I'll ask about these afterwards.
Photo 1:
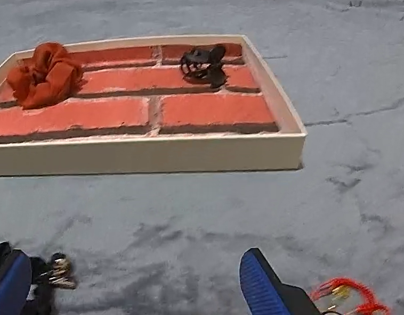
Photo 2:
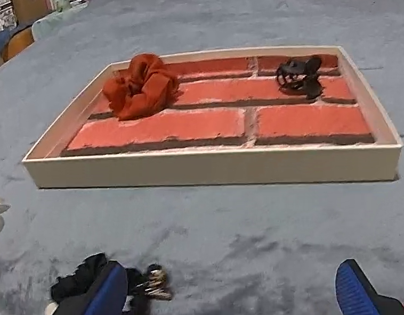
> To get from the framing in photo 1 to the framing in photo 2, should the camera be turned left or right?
left
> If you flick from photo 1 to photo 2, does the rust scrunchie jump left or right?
right
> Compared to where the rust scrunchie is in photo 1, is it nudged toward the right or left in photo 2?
right
